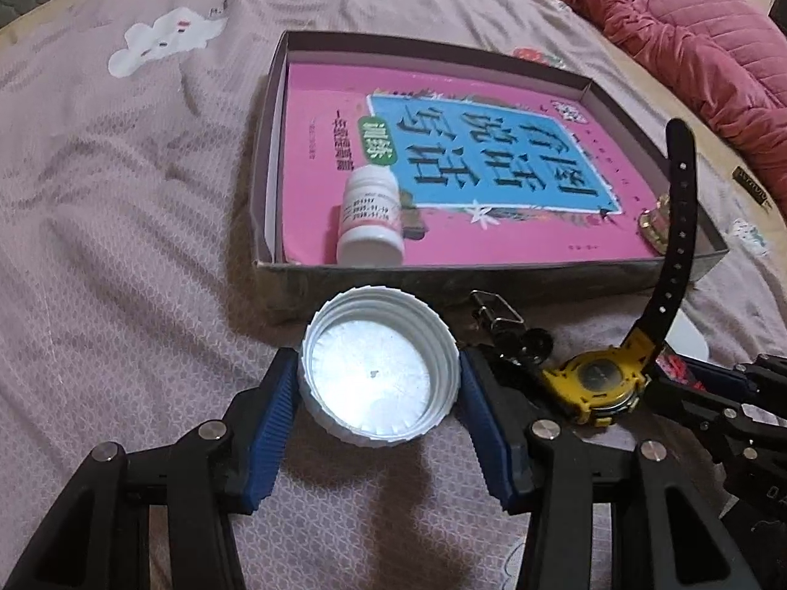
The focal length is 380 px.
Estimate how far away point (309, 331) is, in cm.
11.1
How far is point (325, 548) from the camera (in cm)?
10.1
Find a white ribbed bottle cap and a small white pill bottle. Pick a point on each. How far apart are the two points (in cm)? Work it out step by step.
White ribbed bottle cap: at (379, 373), depth ≈ 11.7 cm
Small white pill bottle: at (371, 216), depth ≈ 15.0 cm
Gap across the image ≈ 5.3 cm
Depth gap = 15.0 − 11.7 = 3.3 cm
Total distance = √(gap across the image² + depth gap²) = √(5.3² + 3.3²) = 6.2 cm
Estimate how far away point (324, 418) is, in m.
0.10
